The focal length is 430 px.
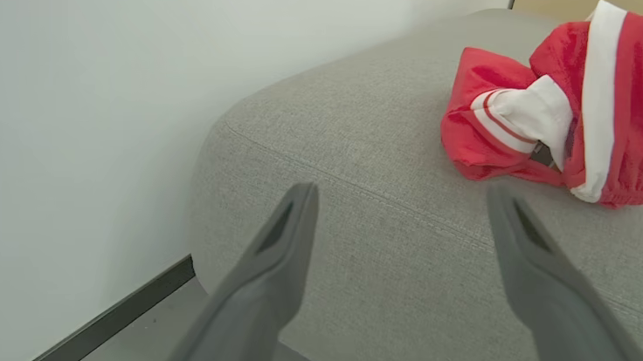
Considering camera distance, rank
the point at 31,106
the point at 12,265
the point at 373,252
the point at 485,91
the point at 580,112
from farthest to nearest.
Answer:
the point at 12,265
the point at 31,106
the point at 373,252
the point at 485,91
the point at 580,112

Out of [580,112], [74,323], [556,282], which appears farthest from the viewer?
[74,323]

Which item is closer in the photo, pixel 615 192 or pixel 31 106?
pixel 615 192

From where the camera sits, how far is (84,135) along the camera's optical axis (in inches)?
18.16

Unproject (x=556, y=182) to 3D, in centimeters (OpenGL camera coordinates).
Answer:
(19.4, -0.4, -32.6)

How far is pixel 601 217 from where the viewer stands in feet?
1.00

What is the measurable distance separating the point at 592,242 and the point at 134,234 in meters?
0.51

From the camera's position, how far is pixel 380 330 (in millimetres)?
370

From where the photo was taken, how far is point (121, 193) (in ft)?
1.74

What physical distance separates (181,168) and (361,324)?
32.4cm

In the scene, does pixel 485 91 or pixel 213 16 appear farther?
pixel 213 16

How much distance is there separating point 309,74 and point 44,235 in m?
0.32

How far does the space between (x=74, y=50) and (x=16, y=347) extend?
1.054 feet

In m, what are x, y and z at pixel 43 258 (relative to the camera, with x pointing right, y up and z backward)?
(-0.275, -0.077, -0.491)

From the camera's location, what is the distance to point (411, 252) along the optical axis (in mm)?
338

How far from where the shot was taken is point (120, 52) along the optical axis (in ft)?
1.47

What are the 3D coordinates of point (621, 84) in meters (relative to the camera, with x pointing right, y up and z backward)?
(0.199, 0.063, -0.248)

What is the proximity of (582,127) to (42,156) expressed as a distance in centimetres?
46.6

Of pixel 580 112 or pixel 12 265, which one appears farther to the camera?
pixel 12 265

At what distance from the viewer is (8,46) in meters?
0.37

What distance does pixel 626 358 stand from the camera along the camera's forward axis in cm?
5.7

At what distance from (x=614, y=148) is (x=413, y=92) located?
9.06 inches

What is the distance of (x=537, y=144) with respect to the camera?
11.88 inches
